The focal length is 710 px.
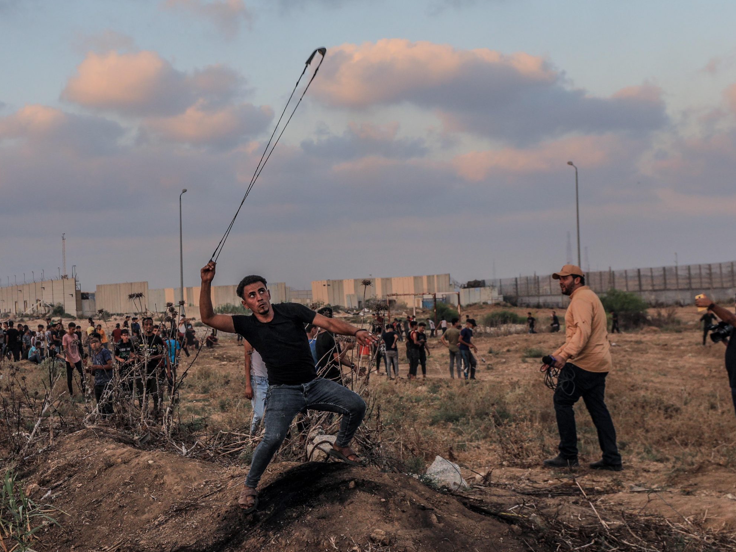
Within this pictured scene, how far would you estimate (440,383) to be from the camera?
53.4 feet

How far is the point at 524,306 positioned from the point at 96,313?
3272 centimetres

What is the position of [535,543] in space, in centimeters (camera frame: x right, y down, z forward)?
(102, 164, 434)

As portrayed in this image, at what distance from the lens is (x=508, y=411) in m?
11.2

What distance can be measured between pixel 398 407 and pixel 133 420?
6164 millimetres

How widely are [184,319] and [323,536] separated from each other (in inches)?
237

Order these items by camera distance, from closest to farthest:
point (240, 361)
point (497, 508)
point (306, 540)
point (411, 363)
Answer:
point (306, 540)
point (497, 508)
point (411, 363)
point (240, 361)

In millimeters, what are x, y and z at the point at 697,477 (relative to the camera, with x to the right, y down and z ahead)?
(3227, 1971, 6958)

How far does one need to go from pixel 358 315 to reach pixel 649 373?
26227 mm

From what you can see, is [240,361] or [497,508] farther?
[240,361]

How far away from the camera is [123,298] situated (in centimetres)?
5638

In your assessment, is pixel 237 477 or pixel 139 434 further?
pixel 139 434

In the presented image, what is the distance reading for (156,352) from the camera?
8562mm

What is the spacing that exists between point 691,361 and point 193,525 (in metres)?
19.0

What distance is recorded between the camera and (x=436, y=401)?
13.6 metres

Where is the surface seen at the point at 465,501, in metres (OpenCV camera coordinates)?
(0.69, 1.58, 4.97)

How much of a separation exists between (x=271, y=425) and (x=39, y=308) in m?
58.3

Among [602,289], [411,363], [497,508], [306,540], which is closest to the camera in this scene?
[306,540]

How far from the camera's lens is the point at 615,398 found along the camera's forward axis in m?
11.9

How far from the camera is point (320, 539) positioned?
4.16 metres

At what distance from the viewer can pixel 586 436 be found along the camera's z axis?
9.17 metres

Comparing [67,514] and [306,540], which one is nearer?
[306,540]

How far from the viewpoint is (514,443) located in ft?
28.5
